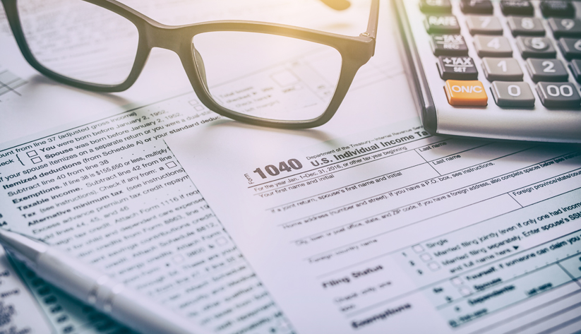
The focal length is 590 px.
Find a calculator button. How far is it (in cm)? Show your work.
Position in the image: (512, 94)
Endpoints: (490, 90), (534, 98)
Size in the image = √((534 - 490)² + (98 - 90)²) = 45 px
Physical size ≈ 1.4 cm
Depth = focal length · physical size / size in the image = 590 · 1.4 / 45 = 18.4 cm
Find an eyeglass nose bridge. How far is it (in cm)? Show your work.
Position in the image: (163, 37)
Endpoints: (142, 30), (188, 46)
Size in the image = √((188 - 142)² + (46 - 30)²) = 49 px
Physical size ≈ 1.6 cm
Depth = focal length · physical size / size in the image = 590 · 1.6 / 49 = 19.3 cm
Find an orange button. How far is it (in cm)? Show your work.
Position in the image: (466, 92)
Endpoints: (444, 88), (488, 97)
Size in the image = √((488 - 444)² + (97 - 88)²) = 45 px
Physical size ≈ 1.4 cm
Depth = focal length · physical size / size in the image = 590 · 1.4 / 45 = 18.4 cm
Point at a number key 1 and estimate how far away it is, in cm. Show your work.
Position in the image: (502, 69)
Endpoints: (482, 66), (522, 73)
Size in the image = √((522 - 482)² + (73 - 66)²) = 41 px
Physical size ≈ 1.4 cm
Depth = focal length · physical size / size in the image = 590 · 1.4 / 41 = 20.1 cm
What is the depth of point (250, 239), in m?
0.163
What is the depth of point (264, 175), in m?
0.179
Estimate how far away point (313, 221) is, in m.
0.167
